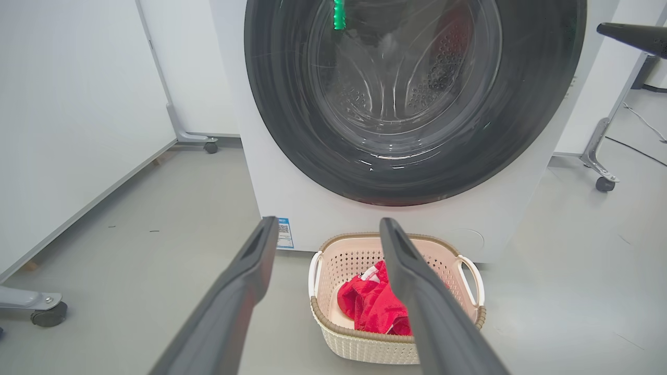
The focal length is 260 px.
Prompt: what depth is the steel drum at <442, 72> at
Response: 42.5 centimetres or so.

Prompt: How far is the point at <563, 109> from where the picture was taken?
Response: I'd say 39.0 centimetres.

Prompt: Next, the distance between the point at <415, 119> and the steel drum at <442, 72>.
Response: Around 8.9 centimetres, point to point.

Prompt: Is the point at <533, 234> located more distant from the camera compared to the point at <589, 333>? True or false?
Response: true

